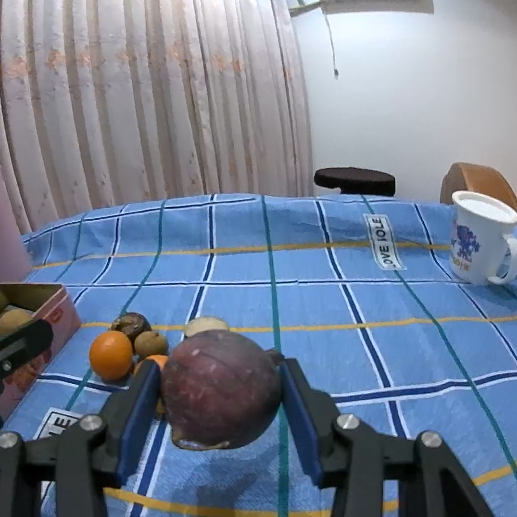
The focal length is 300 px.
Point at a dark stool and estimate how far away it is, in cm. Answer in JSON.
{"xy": [355, 181], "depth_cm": 172.3}
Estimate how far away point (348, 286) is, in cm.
28.8
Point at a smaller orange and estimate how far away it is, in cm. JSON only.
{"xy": [112, 348], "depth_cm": 20.9}
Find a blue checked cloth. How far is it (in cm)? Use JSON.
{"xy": [400, 346], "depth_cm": 20.1}
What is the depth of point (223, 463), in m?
0.148
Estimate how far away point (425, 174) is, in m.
1.827
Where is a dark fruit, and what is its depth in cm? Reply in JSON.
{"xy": [221, 389], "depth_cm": 9.4}
